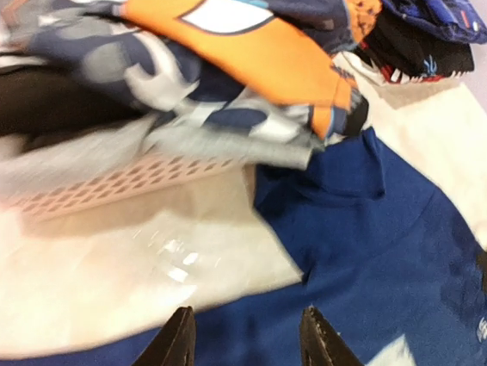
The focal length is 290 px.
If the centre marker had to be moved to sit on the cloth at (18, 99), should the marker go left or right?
Left.

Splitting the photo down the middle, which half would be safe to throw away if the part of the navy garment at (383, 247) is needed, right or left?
Left.

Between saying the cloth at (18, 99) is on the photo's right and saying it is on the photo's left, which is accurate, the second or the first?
The second.

